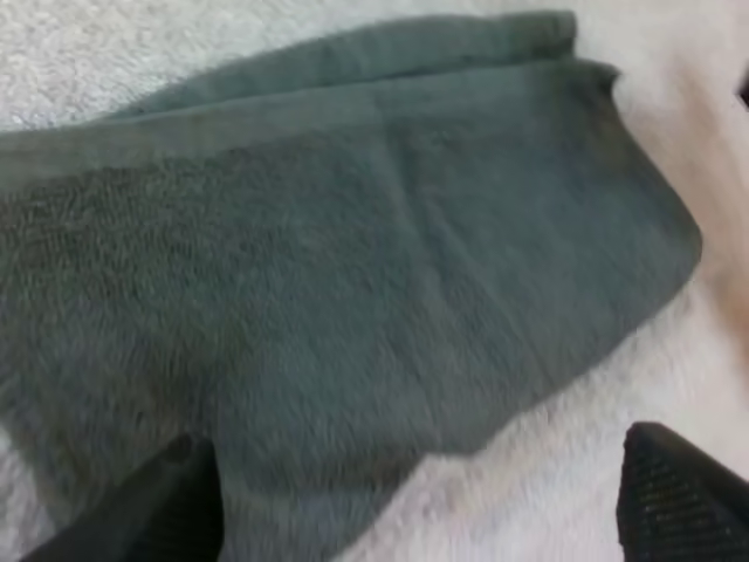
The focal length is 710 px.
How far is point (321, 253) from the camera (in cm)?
22.3
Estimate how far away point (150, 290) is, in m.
0.186
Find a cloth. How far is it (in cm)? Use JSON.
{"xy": [53, 216], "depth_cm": 17.3}
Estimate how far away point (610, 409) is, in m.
0.309
